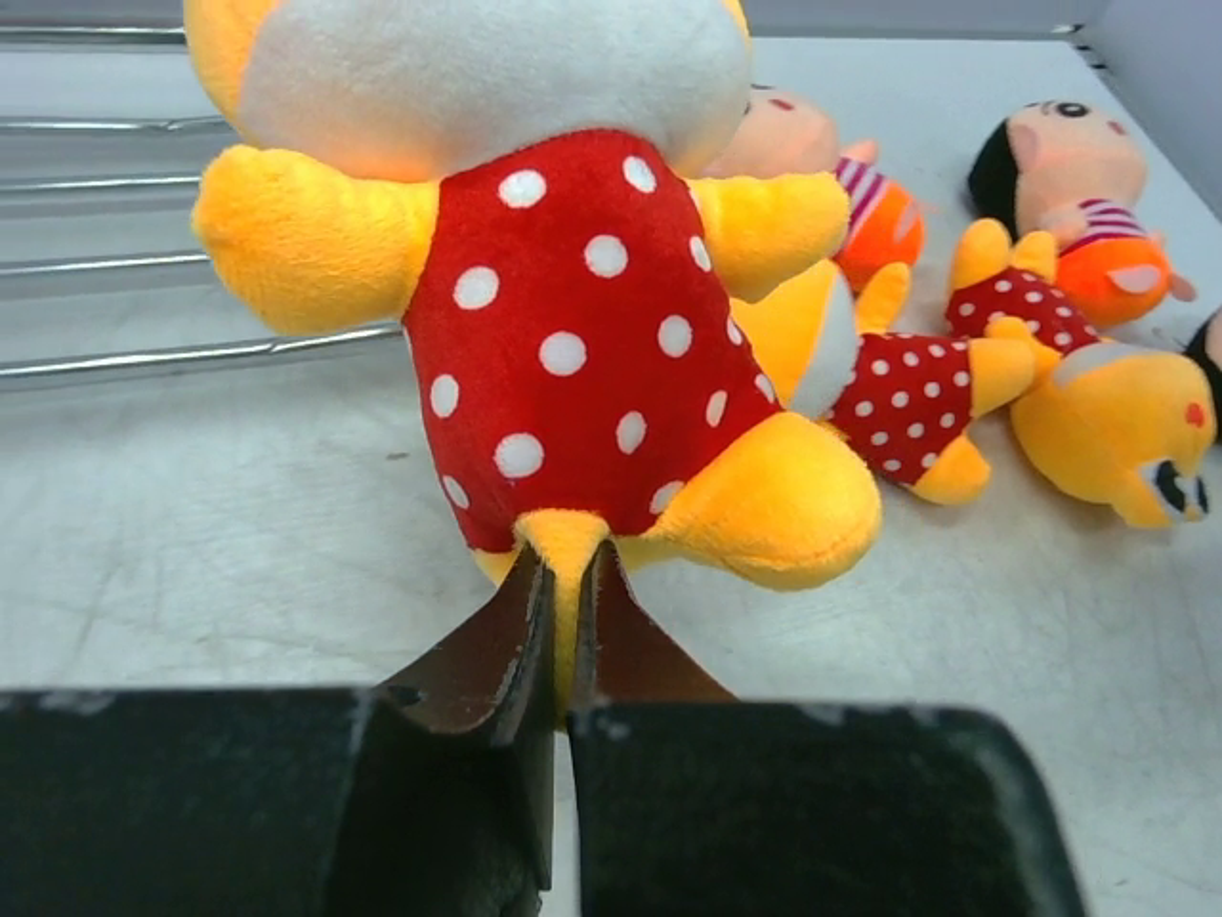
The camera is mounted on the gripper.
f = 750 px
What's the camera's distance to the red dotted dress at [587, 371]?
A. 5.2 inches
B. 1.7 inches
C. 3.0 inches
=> A
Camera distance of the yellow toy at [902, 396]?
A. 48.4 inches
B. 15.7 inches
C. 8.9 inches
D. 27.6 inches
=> B
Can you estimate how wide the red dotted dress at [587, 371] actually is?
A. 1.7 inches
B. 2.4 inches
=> B
